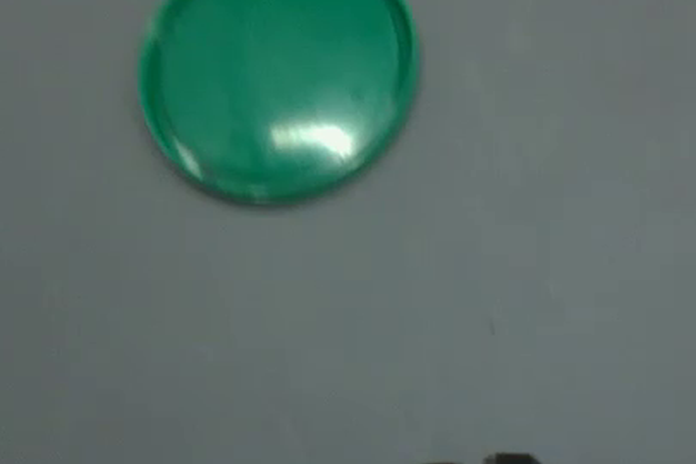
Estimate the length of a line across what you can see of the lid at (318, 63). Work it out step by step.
Real size ≈ 8.4 cm
Edge pixels: (139, 84), (416, 53)
Apparent size = √((416 − 139)² + (84 − 53)²) = 279 px
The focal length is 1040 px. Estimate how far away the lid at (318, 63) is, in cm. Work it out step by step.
Depth = focal length × real size / apparent size = 1040 × 8.4 / 279 = 31.3 cm
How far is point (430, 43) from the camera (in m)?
0.32
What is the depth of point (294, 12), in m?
0.32
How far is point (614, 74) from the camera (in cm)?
30.3
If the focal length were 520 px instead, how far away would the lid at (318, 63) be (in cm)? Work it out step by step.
Depth = focal length × real size / apparent size = 520 × 8.4 / 279 = 15.7 cm
